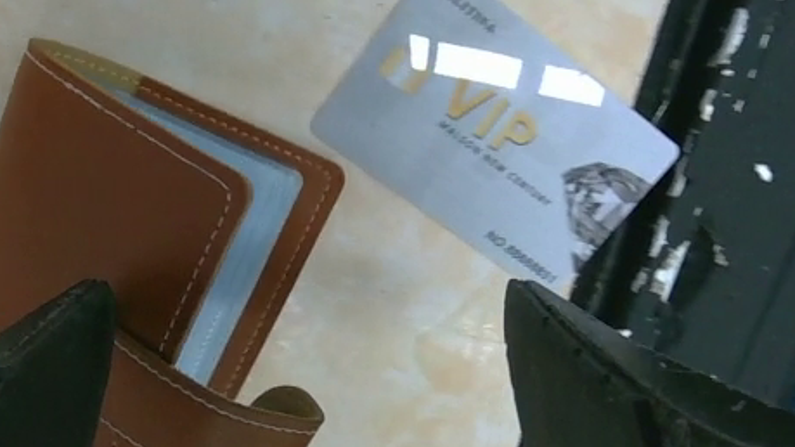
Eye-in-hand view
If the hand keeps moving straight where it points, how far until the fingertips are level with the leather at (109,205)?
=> Something like 1.4 cm.
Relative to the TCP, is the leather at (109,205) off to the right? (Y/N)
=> N
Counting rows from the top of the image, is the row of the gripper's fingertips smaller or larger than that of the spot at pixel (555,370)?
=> The row number is smaller for the gripper's fingertips.
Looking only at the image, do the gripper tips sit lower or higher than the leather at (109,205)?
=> In the image, the gripper tips appear lower than the leather at (109,205).
